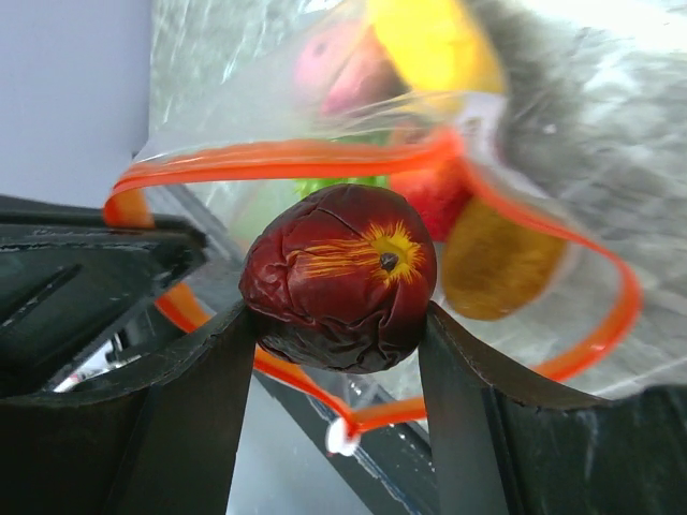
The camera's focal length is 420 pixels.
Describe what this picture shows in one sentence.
A black gripper holds a wrinkled, dark red fruit-like object above an open clear bag with an orange rim, which has more colourful fruit-like items in it.
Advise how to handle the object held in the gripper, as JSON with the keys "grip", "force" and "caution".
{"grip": "hold it by opposite sides", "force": "gentle but firm", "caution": "its rounded, wrinkled surface could slip or be dented if squeezed too hard"}
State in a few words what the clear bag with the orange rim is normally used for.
Storing or carrying small items
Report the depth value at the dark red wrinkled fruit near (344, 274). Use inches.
The camera is separated from the dark red wrinkled fruit near (344, 274) by 5 inches.
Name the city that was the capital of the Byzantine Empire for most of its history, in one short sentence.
The capital was Constantinople.
